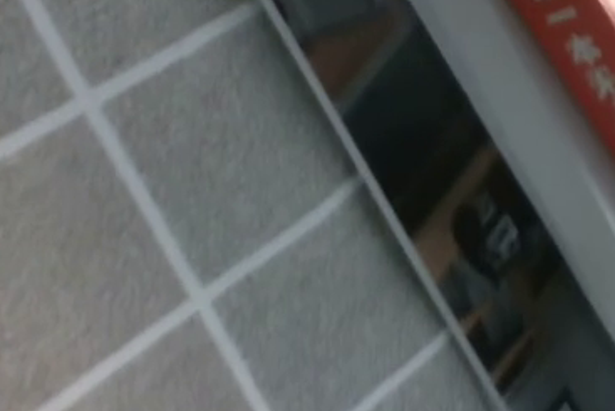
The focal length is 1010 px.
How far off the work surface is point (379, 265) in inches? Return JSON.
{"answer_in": 0.0}

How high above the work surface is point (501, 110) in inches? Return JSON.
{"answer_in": 0.8}

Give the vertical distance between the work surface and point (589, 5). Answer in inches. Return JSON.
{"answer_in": 2.0}

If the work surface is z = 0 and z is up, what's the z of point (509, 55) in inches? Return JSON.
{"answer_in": 1.2}

